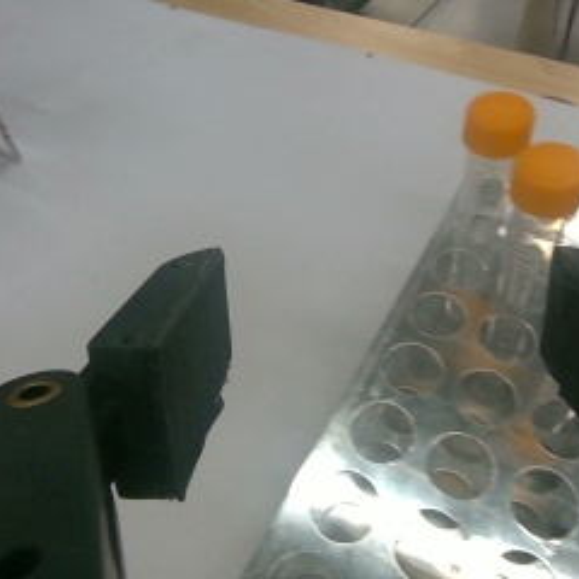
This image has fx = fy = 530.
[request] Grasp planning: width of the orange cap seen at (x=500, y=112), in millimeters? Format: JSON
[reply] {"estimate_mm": 19}
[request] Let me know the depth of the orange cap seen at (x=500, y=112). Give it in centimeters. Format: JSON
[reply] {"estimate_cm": 15.5}
